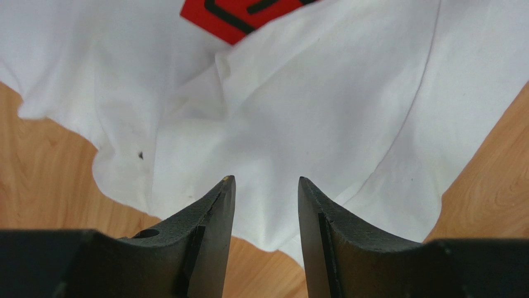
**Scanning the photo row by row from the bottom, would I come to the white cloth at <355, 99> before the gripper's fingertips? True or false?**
False

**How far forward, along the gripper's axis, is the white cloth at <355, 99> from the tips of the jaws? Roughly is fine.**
8 cm

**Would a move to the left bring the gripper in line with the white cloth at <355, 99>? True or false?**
False

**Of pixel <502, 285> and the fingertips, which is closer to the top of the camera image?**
The fingertips

